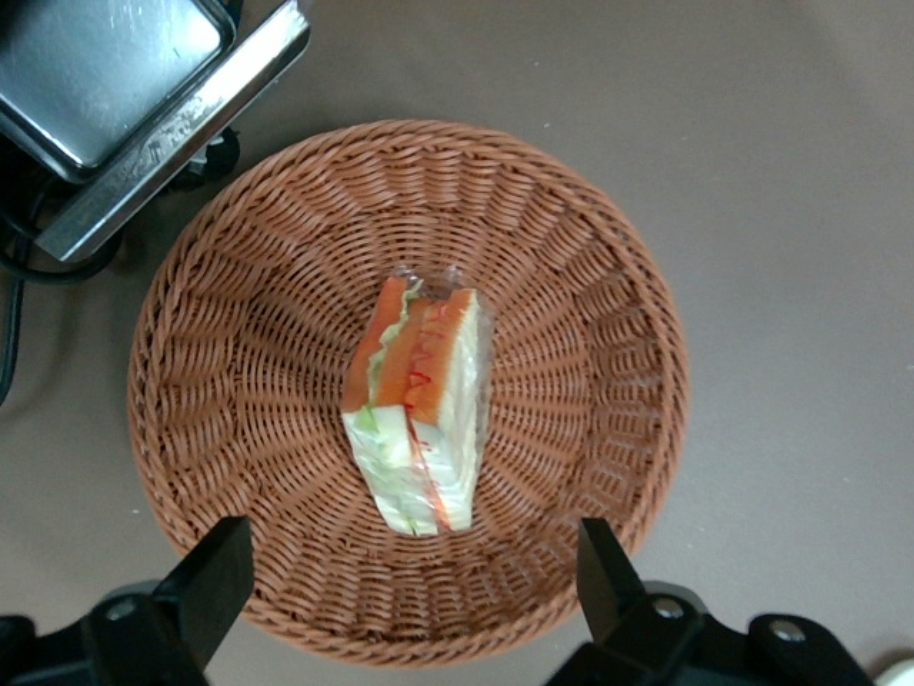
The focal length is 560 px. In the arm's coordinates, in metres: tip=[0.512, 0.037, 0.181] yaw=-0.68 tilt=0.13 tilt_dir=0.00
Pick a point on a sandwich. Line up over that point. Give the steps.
Sandwich: at (416, 408)
Spot straight below the gripper: (414, 463)
Offset right in the picture ≈ 0.001 m
Offset up in the picture ≈ 0.027 m
Picture right, in the arm's axes = (cos(yaw), sin(yaw)) = (cos(-0.68), sin(-0.68)) = (0.778, -0.629)
Picture up, in the arm's axes = (-sin(yaw), cos(yaw)) = (0.629, 0.778)
Move = offset right × picture right + offset up × picture up = 0.001 × (0.778, -0.629) + 0.027 × (0.629, 0.778) = (0.018, 0.020) m
Target = tip + move = (0.512, 0.037) + (0.018, 0.020) = (0.530, 0.057) m
Length of the move = √(0.018² + 0.020²) = 0.027 m
Lined up before the move (within 0.02 m)? 0.027 ≥ 0.02, so no
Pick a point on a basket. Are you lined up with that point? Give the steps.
Basket: at (629, 286)
Spot straight below the gripper: (414, 463)
Offset right in the picture ≈ 0.117 m
Offset up in the picture ≈ 0.075 m
Picture right, in the arm's axes = (cos(yaw), sin(yaw)) = (cos(-0.68), sin(-0.68)) = (0.778, -0.629)
Picture up, in the arm's axes = (-sin(yaw), cos(yaw)) = (0.629, 0.778)
Move = offset right × picture right + offset up × picture up = 0.117 × (0.778, -0.629) + 0.075 × (0.629, 0.778) = (0.138, -0.015) m
Target = tip + move = (0.512, 0.037) + (0.138, -0.015) = (0.650, 0.022) m
Length of the move = √(0.138² + (-0.015)²) = 0.139 m
Lined up (within 0.02 m)? 0.139 ≥ 0.02, so no
